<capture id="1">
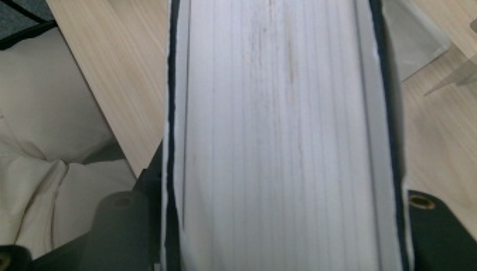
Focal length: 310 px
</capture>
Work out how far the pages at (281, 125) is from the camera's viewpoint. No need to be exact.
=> ~67 mm
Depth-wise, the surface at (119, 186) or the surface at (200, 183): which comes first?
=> the surface at (200, 183)
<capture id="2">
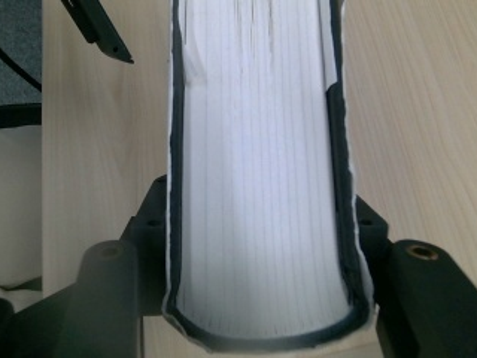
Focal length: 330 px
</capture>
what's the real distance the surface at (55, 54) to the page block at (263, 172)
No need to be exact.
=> ~313 mm
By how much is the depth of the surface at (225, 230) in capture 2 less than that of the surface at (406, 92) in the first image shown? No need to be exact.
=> 215 mm
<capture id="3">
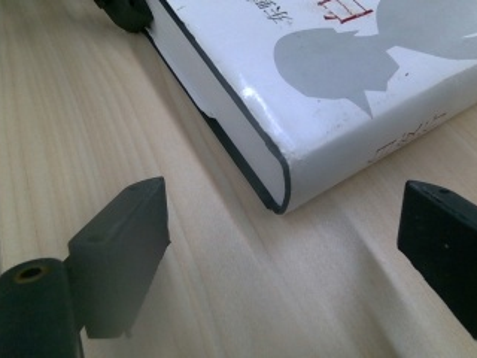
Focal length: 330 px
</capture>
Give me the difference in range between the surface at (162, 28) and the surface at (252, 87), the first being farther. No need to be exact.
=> ~47 mm
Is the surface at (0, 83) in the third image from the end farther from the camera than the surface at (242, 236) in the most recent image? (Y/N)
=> Y
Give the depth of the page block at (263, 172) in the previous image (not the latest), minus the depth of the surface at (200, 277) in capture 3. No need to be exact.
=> -34 mm
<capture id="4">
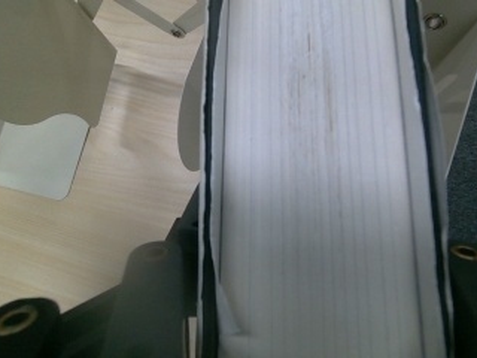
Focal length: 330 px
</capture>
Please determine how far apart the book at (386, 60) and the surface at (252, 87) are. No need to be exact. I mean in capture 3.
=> ~48 mm
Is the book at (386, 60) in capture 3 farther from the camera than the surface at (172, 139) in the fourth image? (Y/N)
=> N
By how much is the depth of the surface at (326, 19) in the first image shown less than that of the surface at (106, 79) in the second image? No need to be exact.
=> 229 mm
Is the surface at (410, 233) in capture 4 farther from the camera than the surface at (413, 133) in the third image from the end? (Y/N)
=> N
